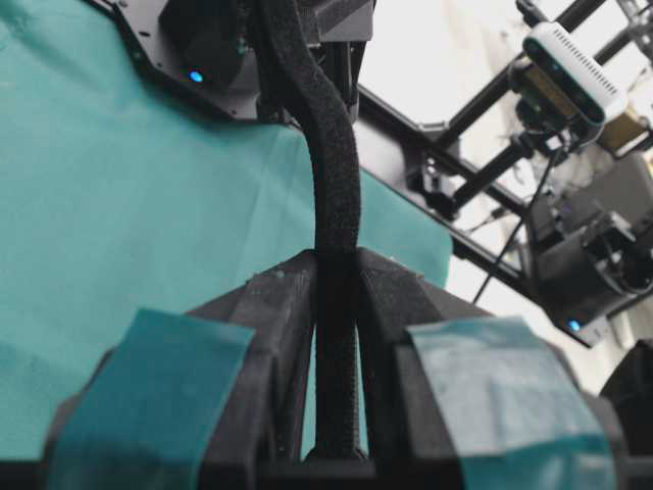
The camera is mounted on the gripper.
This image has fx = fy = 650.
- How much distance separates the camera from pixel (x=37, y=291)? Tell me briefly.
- In this image, the depth of pixel (x=37, y=291) is roughly 38.2 centimeters.
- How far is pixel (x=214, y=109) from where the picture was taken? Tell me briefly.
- The z-distance from the camera to pixel (x=214, y=109) is 59.2 centimeters.
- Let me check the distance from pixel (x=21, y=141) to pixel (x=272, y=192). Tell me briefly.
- Measured point to point, pixel (x=21, y=141) and pixel (x=272, y=192) are 21.6 centimeters apart.
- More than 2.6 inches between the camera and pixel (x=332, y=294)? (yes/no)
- Yes.
